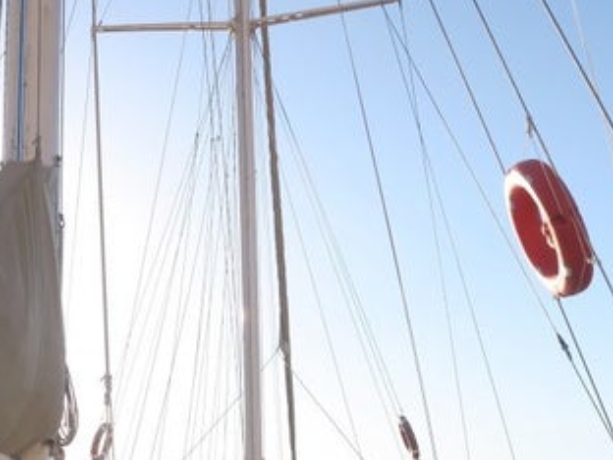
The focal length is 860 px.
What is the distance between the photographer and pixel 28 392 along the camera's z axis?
4.29 m

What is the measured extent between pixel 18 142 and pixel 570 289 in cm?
408

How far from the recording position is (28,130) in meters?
5.52

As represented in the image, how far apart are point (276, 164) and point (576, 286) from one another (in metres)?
7.35

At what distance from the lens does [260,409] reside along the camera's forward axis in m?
13.6

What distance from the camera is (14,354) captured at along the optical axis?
4112mm

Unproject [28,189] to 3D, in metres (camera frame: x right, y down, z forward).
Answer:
(-1.60, -0.24, 4.82)

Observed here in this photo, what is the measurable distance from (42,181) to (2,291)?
3.40ft

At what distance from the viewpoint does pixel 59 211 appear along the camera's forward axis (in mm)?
5545

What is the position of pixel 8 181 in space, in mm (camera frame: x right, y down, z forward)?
(-1708, -283, 4782)

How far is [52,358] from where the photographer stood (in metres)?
4.53

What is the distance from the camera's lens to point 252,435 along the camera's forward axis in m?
13.5

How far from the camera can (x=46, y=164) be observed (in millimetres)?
5323

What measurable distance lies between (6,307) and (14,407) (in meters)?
0.53

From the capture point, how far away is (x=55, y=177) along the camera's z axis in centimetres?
547

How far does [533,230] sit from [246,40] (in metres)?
9.94

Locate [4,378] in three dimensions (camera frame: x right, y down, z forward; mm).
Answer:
(-1477, 730, 4041)

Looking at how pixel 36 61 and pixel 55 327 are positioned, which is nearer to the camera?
pixel 55 327

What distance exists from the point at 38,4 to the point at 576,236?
13.6 ft
